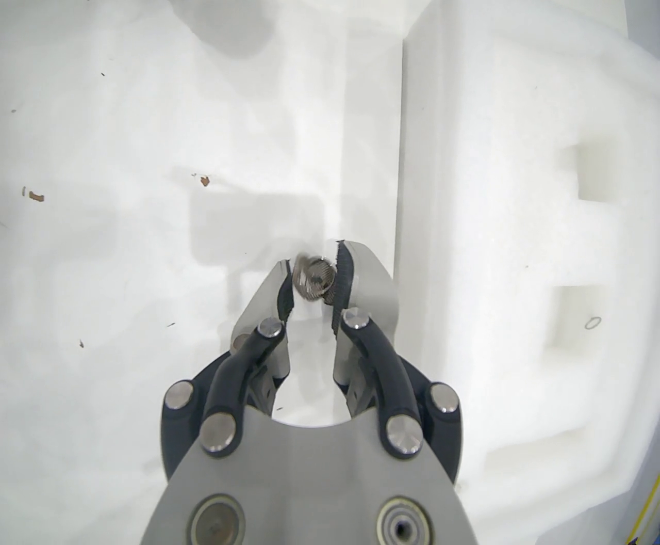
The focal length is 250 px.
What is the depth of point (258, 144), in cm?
12.5
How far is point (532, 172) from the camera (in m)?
0.115
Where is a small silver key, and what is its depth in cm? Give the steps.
Position in the image: (313, 278)
Opposite edges: (310, 301), (316, 256)
Size in pixels = √((316 − 310)² + (301 − 256)²) = 45 px
Physical size ≈ 2.5 cm
Distance = focal length × physical size ÷ size in pixels = 250 × 2.5 ÷ 45 = 13.9 cm
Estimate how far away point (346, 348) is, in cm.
8.4
